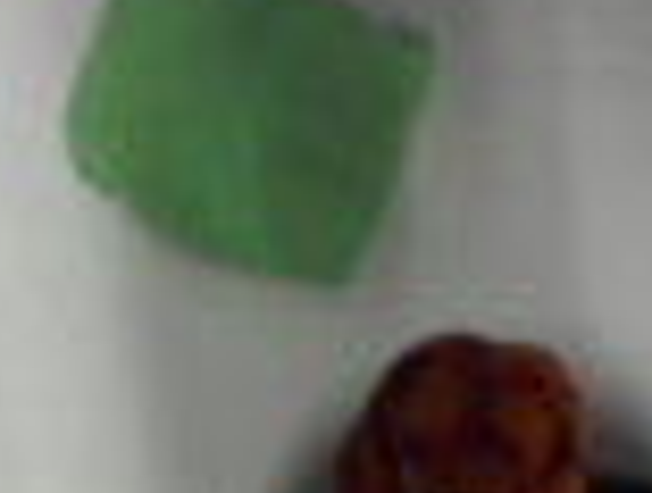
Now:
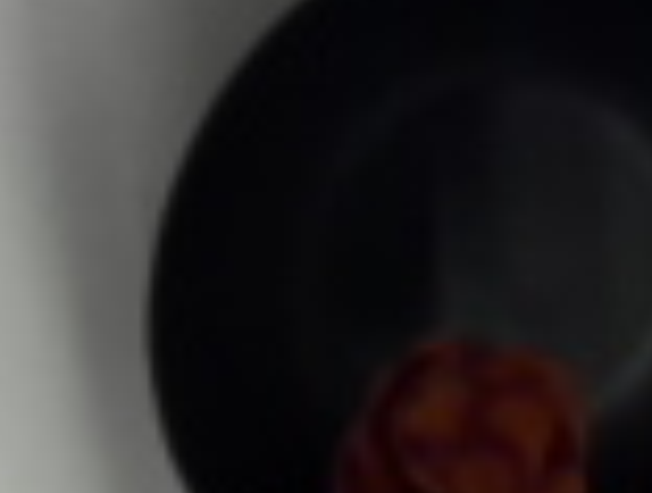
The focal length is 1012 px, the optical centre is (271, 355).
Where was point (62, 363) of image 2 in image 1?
out of view
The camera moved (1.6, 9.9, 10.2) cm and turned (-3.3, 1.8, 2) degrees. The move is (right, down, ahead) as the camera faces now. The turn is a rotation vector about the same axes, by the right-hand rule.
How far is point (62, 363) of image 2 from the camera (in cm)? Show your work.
Match in image 1: out of view, so can't triangulate
Estimated depth ≈ 26.9 cm
